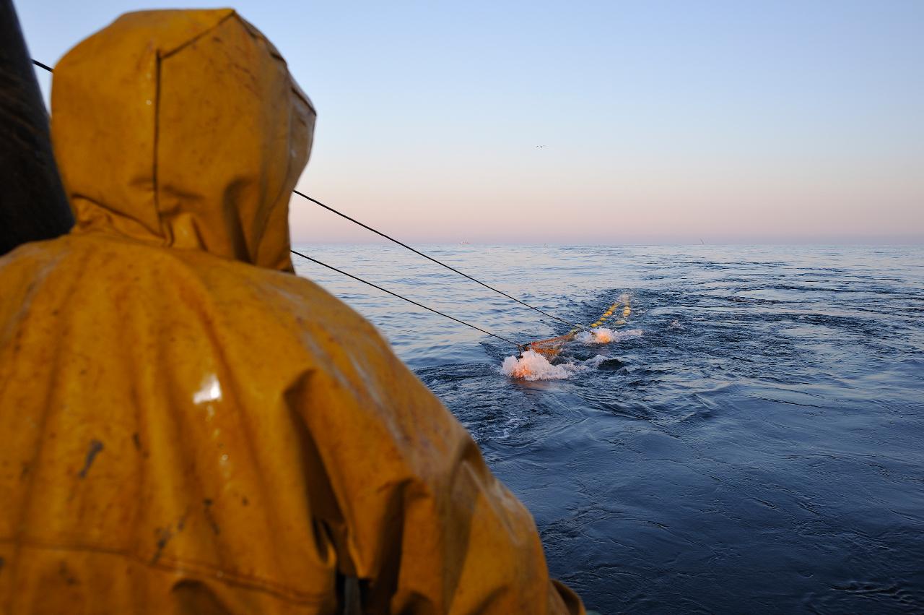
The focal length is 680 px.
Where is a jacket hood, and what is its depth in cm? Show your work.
Pixel: (183, 133)
Edges: (68, 52), (286, 209)
Size in pixels = √((286 - 68)² + (209 - 52)²) = 269 px
True size ≈ 29.0 cm
Distance from the camera = focal length · true size / size in pixels = 680 · 29.0 / 269 = 73.3 cm
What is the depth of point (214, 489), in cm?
68.2
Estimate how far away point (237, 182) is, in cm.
75.3
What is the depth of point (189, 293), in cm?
70.4
